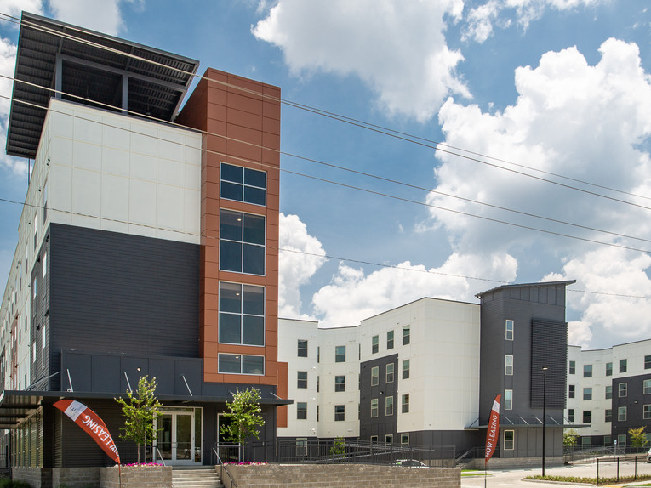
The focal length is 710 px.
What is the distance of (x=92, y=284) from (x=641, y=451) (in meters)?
56.7

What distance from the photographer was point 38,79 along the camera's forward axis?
3961 centimetres

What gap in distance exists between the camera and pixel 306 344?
228ft

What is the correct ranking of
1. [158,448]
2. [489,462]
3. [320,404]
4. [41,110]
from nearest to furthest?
[158,448] < [41,110] < [489,462] < [320,404]

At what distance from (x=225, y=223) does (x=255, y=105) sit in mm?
6415

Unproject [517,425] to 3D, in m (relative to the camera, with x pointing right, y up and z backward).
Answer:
(15.45, -14.61, -55.92)

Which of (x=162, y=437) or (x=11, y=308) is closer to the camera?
(x=162, y=437)

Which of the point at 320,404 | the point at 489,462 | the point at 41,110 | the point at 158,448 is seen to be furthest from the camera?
the point at 320,404

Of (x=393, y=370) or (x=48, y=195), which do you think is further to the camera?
(x=393, y=370)

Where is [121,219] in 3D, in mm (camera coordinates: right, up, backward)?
(-9714, 1145, -34725)

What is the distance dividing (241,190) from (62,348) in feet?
37.1

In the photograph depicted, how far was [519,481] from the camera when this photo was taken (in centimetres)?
4321

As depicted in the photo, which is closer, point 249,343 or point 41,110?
point 249,343

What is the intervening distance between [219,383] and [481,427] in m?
29.9

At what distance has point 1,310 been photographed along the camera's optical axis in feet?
248

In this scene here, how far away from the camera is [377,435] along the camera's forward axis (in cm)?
6502

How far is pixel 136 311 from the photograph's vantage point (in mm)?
34420

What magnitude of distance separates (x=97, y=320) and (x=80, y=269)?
243 centimetres

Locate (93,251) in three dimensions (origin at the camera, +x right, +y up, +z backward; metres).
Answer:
(-10.76, -0.35, -33.86)

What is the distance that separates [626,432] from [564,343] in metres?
24.5

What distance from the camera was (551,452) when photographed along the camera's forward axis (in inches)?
2290

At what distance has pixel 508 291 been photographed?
58.4 meters

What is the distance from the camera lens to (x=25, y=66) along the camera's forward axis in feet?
126
